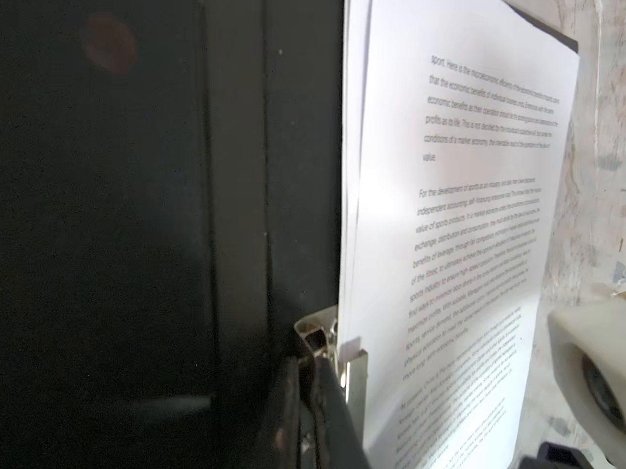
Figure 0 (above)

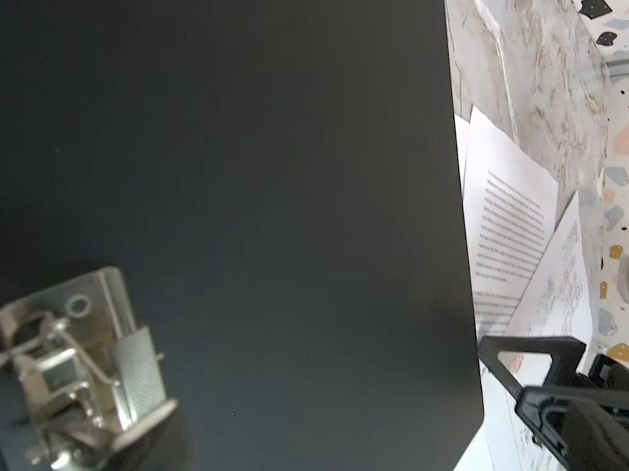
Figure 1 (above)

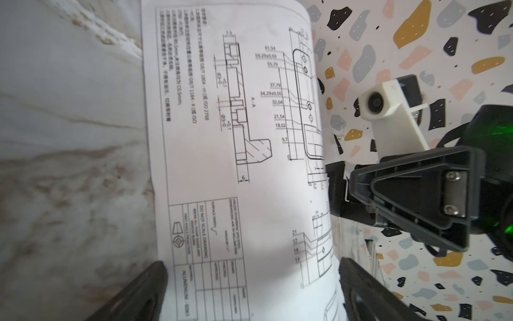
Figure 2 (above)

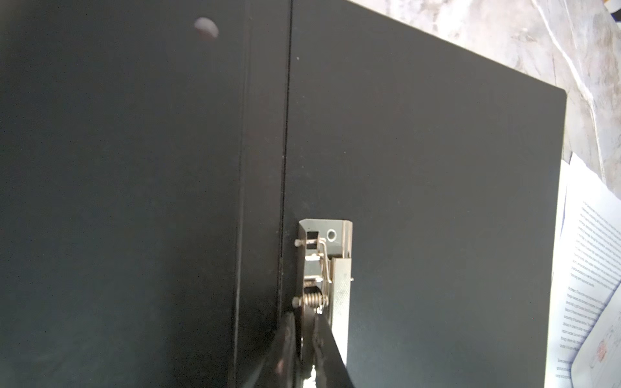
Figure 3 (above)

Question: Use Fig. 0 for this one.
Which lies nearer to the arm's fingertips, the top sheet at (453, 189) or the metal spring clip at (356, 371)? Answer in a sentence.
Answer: Measured against the top sheet at (453, 189) and the metal spring clip at (356, 371), the gripper tips sit closer to the metal spring clip.

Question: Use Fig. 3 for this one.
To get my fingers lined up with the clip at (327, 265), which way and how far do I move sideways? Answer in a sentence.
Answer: The sideways correction needed to align the end effector with the clip at (327, 265) is 0.4 inches right.

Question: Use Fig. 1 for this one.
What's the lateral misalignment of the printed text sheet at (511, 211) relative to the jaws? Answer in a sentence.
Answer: With respect to the gripper tips, the lateral displacement of the printed text sheet at (511, 211) is 4.5 inches right.

